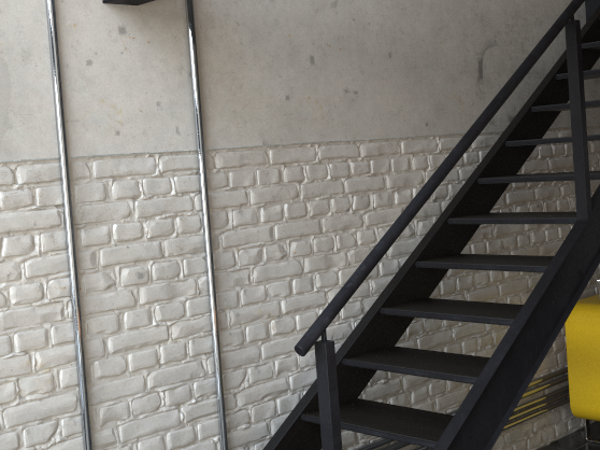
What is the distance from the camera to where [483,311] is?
146 inches

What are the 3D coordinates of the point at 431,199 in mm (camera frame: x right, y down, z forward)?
(632, -122, 4557)

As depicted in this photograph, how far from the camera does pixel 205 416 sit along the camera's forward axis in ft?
11.9

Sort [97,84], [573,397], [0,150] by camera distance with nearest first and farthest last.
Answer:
[0,150] < [97,84] < [573,397]

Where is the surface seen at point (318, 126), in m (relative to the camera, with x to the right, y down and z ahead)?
(0.08, -0.42, 4.03)

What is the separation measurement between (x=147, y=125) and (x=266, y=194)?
0.62m

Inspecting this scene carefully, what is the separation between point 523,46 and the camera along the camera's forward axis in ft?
16.7

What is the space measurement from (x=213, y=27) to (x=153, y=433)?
1.53 metres

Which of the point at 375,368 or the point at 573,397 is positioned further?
the point at 573,397

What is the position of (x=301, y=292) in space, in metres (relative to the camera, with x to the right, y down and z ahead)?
(0.01, 0.28, 3.97)

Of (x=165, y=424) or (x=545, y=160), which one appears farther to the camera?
(x=545, y=160)

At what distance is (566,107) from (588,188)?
961 mm

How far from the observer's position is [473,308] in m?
3.79

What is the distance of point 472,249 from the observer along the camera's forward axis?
4.78 metres

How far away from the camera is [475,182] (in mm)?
4424

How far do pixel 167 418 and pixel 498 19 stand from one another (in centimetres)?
274

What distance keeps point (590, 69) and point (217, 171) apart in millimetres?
2492

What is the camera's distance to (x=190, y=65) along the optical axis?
3544 mm

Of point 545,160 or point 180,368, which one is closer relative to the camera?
point 180,368

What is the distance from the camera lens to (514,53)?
5.03 meters

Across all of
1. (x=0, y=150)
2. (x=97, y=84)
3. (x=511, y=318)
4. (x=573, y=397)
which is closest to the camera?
(x=0, y=150)

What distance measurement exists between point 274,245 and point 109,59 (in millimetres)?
1026

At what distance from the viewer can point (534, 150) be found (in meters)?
5.16
